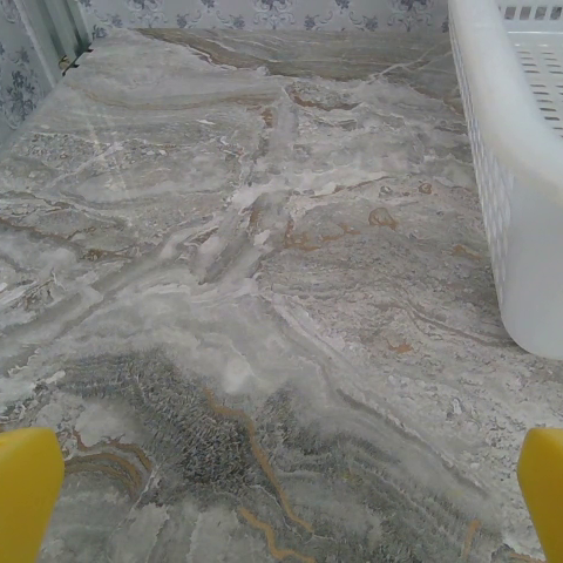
1. In standard image coordinates, is the x value of the white basket at [555, 75] greater than half the image width?
a: yes
b: no
a
2. Which side should I shove the white basket at [555, 75] from, right or left, so it slides out of the frame across the closer side edge?
a: right
b: left
b
